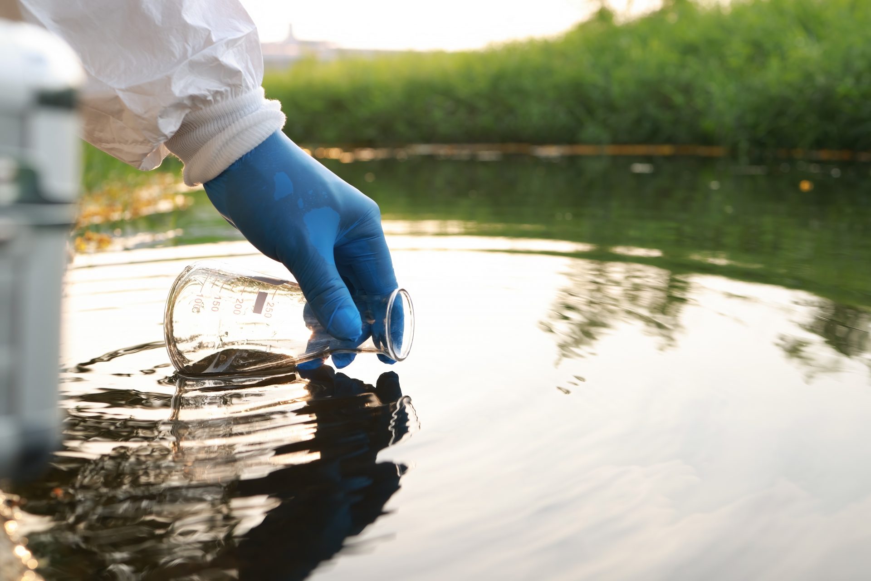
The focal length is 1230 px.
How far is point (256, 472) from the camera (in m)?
0.601
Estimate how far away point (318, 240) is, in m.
0.724
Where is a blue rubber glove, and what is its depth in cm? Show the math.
Position in the image: (309, 231)
Endpoints: (247, 154), (393, 361)
Size in pixels = √((393 - 247)² + (361 - 154)²) = 253 px
Physical size ≈ 15.0 cm
Depth = focal length · physical size / size in pixels = 1230 · 15.0 / 253 = 72.9 cm
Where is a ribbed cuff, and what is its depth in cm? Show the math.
Position in the image: (224, 134)
Endpoints: (181, 160), (278, 102)
Size in pixels = √((278 - 181)² + (160 - 102)²) = 113 px
Physical size ≈ 6.6 cm
Depth = focal length · physical size / size in pixels = 1230 · 6.6 / 113 = 71.8 cm
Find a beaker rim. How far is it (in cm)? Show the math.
Position in the image: (405, 327)
Endpoints: (398, 361), (401, 288)
Size in pixels = √((401 - 398)² + (361 - 288)²) = 73 px
Physical size ≈ 4.3 cm
Depth = focal length · physical size / size in pixels = 1230 · 4.3 / 73 = 72.5 cm
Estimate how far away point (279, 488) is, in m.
0.586
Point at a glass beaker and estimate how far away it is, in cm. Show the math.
Position in the image: (266, 323)
Endpoints: (163, 318), (413, 330)
Size in pixels = √((413 - 163)² + (330 - 318)²) = 250 px
Physical size ≈ 15.2 cm
Depth = focal length · physical size / size in pixels = 1230 · 15.2 / 250 = 74.8 cm
